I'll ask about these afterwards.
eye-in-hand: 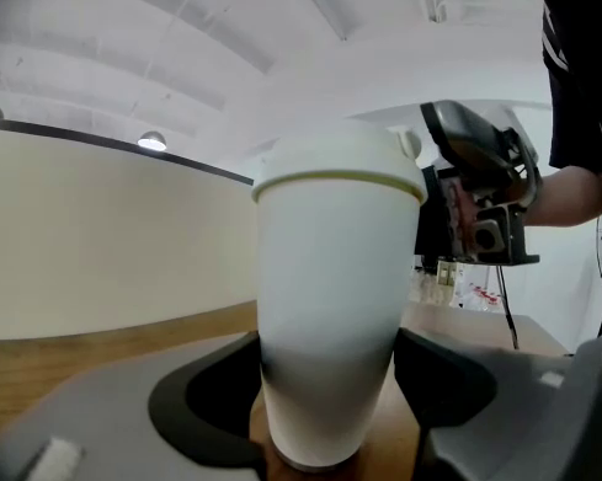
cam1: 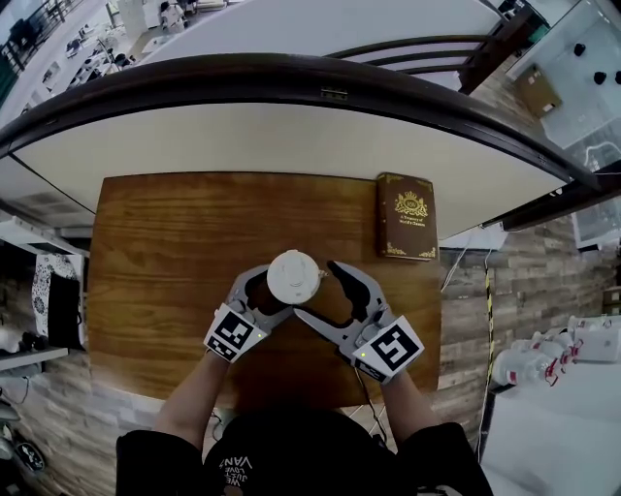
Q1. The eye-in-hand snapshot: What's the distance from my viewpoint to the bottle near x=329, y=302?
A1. around 0.06 meters

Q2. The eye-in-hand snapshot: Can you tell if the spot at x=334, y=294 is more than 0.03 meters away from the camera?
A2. yes

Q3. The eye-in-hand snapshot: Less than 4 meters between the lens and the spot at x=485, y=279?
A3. yes

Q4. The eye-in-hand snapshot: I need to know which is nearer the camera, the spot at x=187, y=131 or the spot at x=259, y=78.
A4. the spot at x=259, y=78

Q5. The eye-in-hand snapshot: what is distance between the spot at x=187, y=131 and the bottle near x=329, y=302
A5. around 5.70 meters

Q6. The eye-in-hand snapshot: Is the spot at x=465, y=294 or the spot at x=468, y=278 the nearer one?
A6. the spot at x=465, y=294

